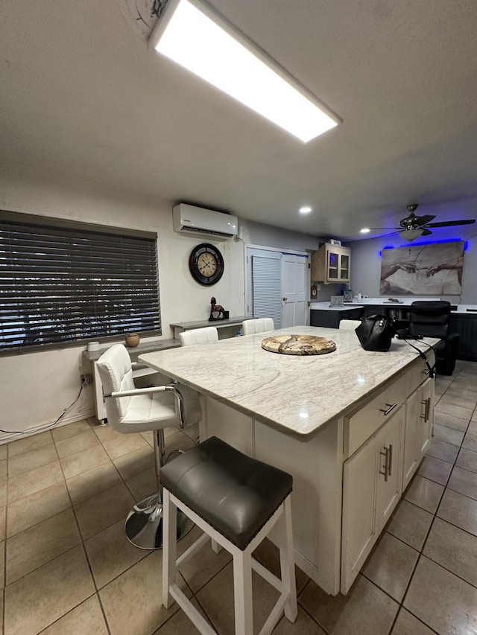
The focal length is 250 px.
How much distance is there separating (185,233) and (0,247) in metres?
1.82

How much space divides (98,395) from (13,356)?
31.3 inches

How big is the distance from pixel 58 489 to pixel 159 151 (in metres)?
2.57

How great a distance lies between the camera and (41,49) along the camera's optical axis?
1117 mm

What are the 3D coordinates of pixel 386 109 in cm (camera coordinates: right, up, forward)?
(90, 127, 152)

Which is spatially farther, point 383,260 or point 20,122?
point 383,260

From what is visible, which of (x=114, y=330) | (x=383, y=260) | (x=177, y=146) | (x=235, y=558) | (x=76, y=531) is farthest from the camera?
(x=383, y=260)

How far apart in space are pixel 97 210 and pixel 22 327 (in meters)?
1.33

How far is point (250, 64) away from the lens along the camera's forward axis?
3.91ft

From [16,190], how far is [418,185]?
12.9 feet

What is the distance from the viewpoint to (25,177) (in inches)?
86.0

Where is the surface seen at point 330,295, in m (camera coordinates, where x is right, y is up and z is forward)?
(2.22, 0.54, 6.02)

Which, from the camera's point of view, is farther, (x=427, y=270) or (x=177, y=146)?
(x=427, y=270)

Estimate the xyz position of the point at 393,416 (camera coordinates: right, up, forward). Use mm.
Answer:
(797, -509, 1283)

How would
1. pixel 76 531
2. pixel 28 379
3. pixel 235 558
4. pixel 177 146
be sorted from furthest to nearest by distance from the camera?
pixel 28 379, pixel 177 146, pixel 76 531, pixel 235 558

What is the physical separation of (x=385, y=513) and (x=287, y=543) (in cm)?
74

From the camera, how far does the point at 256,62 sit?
1187 millimetres

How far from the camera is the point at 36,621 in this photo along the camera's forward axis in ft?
3.29

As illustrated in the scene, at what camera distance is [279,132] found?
1745 mm

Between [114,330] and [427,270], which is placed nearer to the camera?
[114,330]

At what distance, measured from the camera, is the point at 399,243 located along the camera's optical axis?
5.22 m

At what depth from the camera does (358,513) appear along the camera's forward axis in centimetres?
106

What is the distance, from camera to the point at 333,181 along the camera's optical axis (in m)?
2.59
